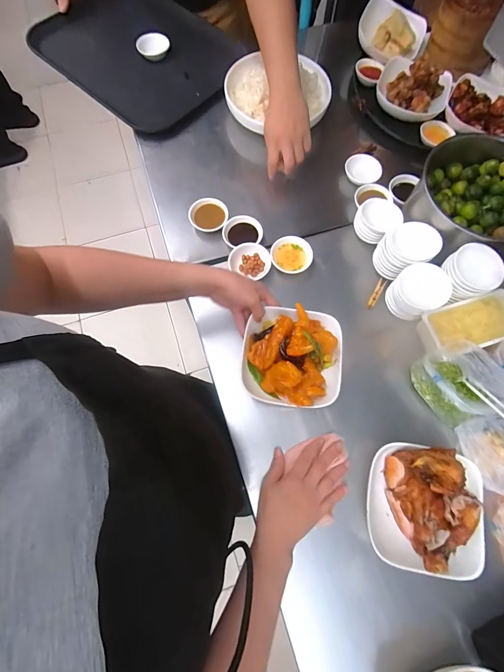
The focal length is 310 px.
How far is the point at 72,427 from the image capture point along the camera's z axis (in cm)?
16.6

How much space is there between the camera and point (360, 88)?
0.71 m

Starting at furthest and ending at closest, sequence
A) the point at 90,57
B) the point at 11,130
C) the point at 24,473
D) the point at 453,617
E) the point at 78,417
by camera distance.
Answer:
1. the point at 11,130
2. the point at 90,57
3. the point at 453,617
4. the point at 78,417
5. the point at 24,473

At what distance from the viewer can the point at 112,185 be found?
1699 millimetres

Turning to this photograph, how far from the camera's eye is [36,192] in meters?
1.71

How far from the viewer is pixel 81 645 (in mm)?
135

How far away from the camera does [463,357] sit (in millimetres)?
429

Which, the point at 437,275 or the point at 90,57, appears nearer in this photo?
the point at 437,275

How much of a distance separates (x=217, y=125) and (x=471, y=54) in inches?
22.37

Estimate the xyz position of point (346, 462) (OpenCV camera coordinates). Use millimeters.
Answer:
(134, 181, 436)

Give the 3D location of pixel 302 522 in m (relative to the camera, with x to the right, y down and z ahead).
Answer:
(0.064, 0.239, 0.393)

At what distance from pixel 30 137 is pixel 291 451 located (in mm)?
2224

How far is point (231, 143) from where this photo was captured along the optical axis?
0.68 m

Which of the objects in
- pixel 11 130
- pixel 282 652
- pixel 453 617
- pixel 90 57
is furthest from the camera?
pixel 11 130

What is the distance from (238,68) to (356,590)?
1.08 meters

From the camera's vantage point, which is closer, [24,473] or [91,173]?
[24,473]

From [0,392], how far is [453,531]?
1.625ft

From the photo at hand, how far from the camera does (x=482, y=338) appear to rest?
0.45m

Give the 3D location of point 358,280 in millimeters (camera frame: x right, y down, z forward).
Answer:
(202, -106, 580)

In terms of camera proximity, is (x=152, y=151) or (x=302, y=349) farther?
(x=152, y=151)

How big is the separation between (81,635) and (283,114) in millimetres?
687

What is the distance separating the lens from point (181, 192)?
2.055 feet

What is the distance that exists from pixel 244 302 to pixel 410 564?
40.0cm
